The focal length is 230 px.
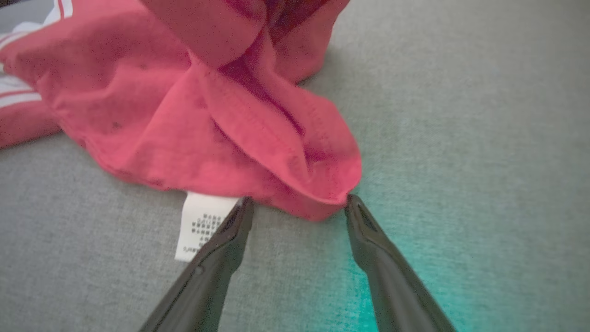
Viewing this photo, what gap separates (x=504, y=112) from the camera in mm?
127

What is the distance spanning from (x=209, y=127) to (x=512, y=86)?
18.5cm

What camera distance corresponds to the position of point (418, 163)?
115 millimetres

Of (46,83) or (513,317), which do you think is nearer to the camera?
(513,317)

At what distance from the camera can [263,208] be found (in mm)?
110

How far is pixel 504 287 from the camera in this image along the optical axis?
90 mm

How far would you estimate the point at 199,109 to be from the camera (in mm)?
113

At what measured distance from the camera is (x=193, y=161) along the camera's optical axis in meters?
0.11

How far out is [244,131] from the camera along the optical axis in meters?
0.10

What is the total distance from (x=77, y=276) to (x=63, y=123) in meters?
0.09

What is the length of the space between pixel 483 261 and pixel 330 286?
6.7 centimetres

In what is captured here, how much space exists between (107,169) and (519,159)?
0.21 meters

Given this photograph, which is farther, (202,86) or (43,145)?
(43,145)

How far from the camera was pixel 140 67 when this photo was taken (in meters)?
0.13

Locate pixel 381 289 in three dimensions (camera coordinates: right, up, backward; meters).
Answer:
(0.026, -0.031, -0.067)

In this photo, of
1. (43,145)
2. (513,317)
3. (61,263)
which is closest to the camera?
(513,317)

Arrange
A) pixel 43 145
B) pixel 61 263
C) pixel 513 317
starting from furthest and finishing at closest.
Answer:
pixel 43 145, pixel 61 263, pixel 513 317

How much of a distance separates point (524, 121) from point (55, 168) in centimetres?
27.5

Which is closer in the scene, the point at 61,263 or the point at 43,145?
the point at 61,263

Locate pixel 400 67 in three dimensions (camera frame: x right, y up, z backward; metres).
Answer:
(0.069, 0.077, -0.147)

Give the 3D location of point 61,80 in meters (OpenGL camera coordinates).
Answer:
(-0.137, 0.061, -0.126)

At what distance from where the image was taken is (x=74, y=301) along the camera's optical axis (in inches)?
4.00

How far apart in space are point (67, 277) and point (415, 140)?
189 mm
